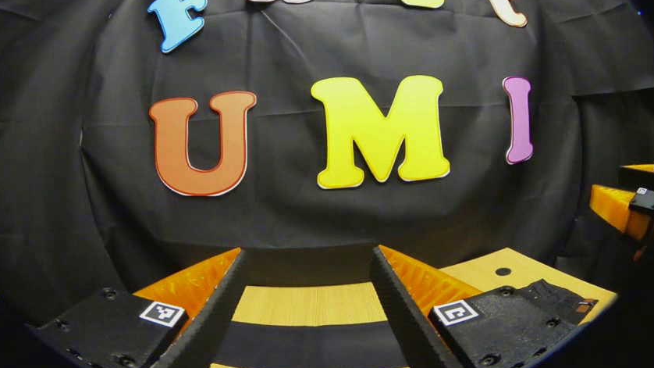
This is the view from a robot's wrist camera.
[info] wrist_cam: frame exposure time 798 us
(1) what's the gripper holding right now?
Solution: nothing, it's empty
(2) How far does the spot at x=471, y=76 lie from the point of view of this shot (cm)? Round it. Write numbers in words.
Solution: Forty-nine centimetres.
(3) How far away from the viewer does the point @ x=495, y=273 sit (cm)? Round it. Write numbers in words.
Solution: Fifty-three centimetres.
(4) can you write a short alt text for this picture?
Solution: colorful cutout letters on a wrinkled black cloth, seen from above a robot gripper's open jaws.
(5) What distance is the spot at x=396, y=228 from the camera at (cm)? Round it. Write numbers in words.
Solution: Sixty-two centimetres.
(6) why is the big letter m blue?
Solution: the m isn't blue, it's bright yellow.
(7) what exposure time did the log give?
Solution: the log gave an exposure time of 798 us.
